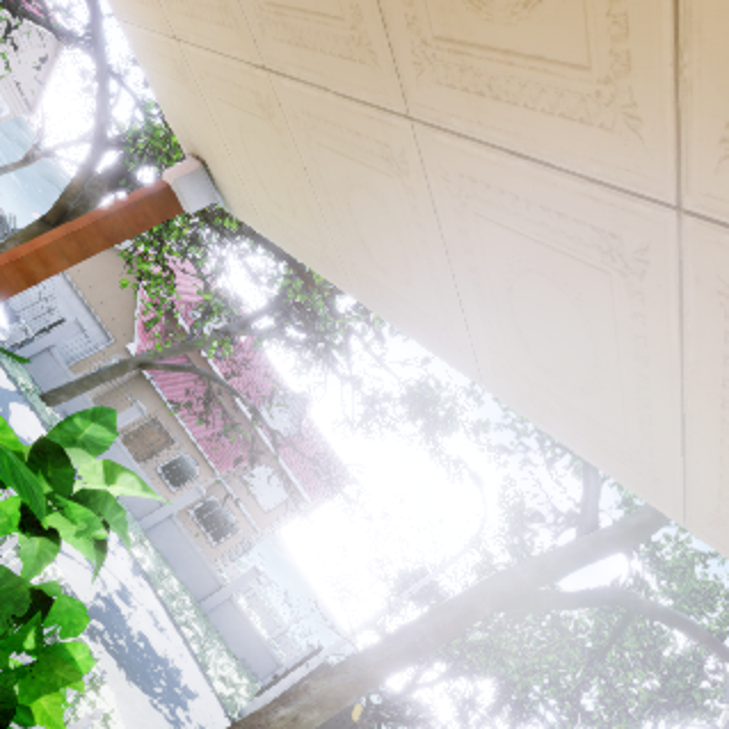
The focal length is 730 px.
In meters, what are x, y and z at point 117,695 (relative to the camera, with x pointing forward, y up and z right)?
(11.08, -5.03, -3.67)

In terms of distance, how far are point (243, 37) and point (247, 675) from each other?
26.1 m

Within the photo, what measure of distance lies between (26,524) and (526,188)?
336 centimetres

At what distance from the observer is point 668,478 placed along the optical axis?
6.30 ft

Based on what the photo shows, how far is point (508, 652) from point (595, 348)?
10.9 metres

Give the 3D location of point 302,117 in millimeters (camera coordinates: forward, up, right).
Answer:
(2957, 863, -190)

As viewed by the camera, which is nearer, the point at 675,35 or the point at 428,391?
the point at 675,35

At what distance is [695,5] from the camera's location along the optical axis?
1.20m

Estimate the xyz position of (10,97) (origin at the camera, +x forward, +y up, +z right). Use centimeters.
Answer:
(4389, 1278, -1722)

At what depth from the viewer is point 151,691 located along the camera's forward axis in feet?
42.4

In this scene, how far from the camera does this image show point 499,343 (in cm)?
245

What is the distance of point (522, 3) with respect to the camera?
1.58m

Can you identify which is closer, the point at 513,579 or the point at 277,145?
the point at 277,145

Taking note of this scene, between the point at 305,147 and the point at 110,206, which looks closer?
the point at 305,147

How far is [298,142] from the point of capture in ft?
10.3

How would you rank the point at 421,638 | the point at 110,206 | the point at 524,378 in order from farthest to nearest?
1. the point at 421,638
2. the point at 110,206
3. the point at 524,378

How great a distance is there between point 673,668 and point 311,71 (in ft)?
52.5

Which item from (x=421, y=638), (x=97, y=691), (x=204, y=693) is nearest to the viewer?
(x=421, y=638)

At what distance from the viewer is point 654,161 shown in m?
1.43

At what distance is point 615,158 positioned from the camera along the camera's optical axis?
1530mm

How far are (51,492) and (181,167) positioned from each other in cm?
201

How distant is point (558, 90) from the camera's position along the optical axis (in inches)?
62.8

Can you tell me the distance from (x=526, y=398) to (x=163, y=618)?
18851 mm
